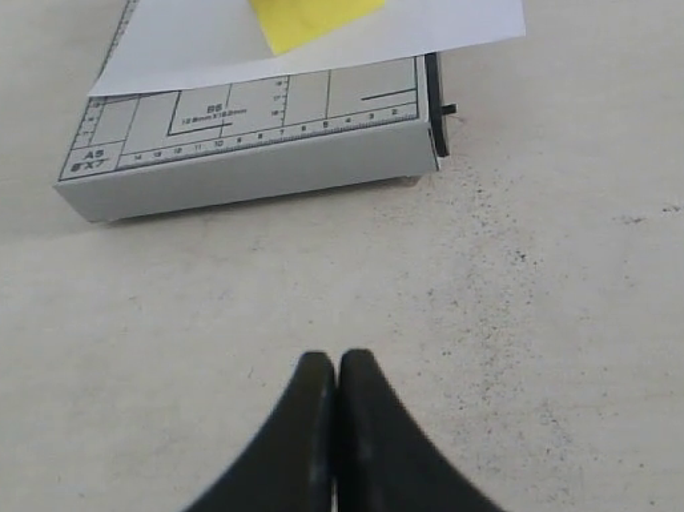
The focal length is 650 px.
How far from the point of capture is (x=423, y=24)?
0.976ft

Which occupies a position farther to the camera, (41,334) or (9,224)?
(9,224)

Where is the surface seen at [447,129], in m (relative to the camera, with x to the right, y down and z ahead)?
(0.050, -0.060, 0.307)

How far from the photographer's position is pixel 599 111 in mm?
288

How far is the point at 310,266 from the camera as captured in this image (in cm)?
28.4

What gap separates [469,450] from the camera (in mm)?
222

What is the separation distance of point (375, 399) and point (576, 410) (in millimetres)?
145

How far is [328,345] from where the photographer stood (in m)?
0.260

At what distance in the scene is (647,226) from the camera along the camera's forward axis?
250mm

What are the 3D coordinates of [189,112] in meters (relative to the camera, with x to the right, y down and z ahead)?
(-0.072, -0.068, 0.308)

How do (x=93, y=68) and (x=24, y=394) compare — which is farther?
(x=93, y=68)

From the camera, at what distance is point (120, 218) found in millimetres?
324

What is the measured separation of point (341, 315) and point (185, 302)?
2.92 inches

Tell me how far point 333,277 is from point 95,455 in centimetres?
11.6

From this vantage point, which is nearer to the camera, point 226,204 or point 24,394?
point 24,394

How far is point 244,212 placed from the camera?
1.029 ft

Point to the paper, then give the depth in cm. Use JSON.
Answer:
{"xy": [355, 11], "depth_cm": 31.1}

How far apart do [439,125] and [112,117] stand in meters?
0.164
